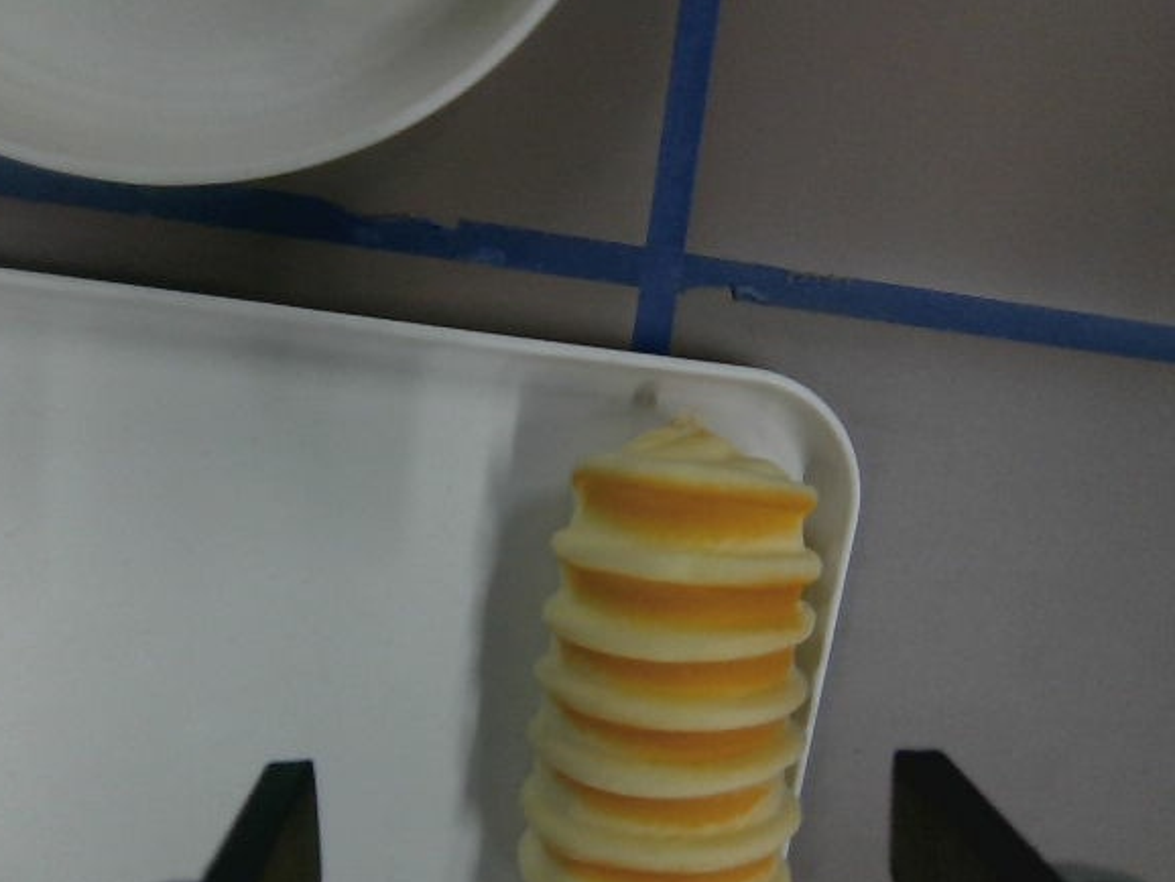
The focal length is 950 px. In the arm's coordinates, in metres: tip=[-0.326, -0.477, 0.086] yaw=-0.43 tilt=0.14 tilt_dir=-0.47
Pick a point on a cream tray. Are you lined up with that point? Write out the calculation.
Cream tray: pixel (181, 561)
Going straight down, the gripper lands at: (543, 655)
Error right in the image ≈ -0.084 m
Error up in the image ≈ 0.023 m
Image right, in the arm's axes = (cos(yaw), sin(yaw)) = (cos(-0.43), sin(-0.43)) = (0.909, -0.417)
Image up, in the arm's axes = (-sin(yaw), cos(yaw)) = (0.417, 0.909)
Move = error right × image right + error up × image up = -0.084 × (0.909, -0.417) + 0.023 × (0.417, 0.909) = (-0.067, 0.056) m
Goal = tip + move = (-0.326, -0.477) + (-0.067, 0.056) = (-0.393, -0.421) m
Distance to move = √((-0.067)² + 0.056²) = 0.087 m
Lined up (within 0.02 m)? 0.087 ≥ 0.02, so no
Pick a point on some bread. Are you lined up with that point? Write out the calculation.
Bread: pixel (677, 704)
Going straight down, the gripper lands at: (543, 655)
Error right in the image ≈ 0.026 m
Error up in the image ≈ -0.006 m
Image right, in the arm's axes = (cos(yaw), sin(yaw)) = (cos(-0.43), sin(-0.43)) = (0.909, -0.417)
Image up, in the arm's axes = (-sin(yaw), cos(yaw)) = (0.417, 0.909)
Move = error right × image right + error up × image up = 0.026 × (0.909, -0.417) + (-0.006) × (0.417, 0.909) = (0.021, -0.016) m
Goal = tip + move = (-0.326, -0.477) + (0.021, -0.016) = (-0.305, -0.493) m
Distance to move = √(0.021² + (-0.016)²) = 0.026 m
Lined up (within 0.02 m)? 0.026 ≥ 0.02, so no
